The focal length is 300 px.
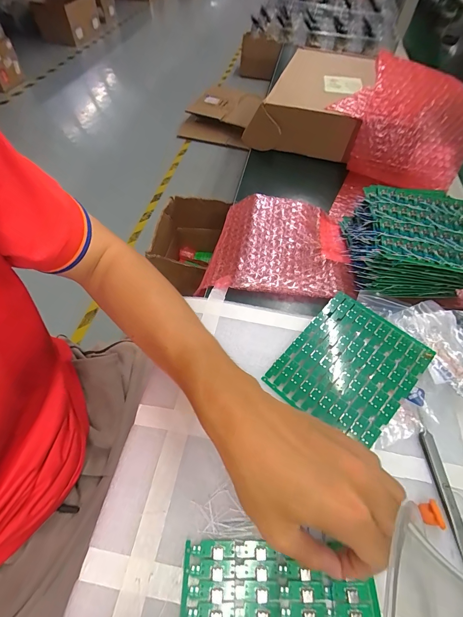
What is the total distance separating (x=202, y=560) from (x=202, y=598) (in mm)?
20

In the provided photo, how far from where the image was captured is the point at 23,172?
22.8cm

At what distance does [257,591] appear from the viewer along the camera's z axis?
0.216 m

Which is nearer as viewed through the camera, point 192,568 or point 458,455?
point 192,568

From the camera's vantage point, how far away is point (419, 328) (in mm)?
327

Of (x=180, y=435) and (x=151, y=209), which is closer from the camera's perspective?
(x=180, y=435)

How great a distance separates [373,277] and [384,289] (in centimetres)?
2.3

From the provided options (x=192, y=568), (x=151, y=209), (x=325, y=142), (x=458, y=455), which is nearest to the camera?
(x=192, y=568)

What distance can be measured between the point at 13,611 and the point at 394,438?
0.438 m

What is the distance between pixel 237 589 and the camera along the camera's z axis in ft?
0.710

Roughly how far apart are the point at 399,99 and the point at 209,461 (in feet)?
1.810

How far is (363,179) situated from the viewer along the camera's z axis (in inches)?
20.81

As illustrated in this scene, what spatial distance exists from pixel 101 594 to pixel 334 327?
299 millimetres

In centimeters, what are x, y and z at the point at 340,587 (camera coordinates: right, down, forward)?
(8.0, 20.4, 22.0)

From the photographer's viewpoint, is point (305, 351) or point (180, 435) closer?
point (180, 435)

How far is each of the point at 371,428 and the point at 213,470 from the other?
0.150 m

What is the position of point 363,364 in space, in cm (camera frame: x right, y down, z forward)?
(13.6, 5.7, 30.8)

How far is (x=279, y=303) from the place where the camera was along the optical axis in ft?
1.257

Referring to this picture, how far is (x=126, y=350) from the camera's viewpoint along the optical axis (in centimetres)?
53.6

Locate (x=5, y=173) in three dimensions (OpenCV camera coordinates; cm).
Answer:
(-16.4, -9.8, 21.8)

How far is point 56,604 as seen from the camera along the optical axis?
336mm

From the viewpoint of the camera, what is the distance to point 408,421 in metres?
0.280

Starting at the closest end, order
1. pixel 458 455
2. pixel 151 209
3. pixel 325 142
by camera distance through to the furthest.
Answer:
pixel 458 455 → pixel 325 142 → pixel 151 209
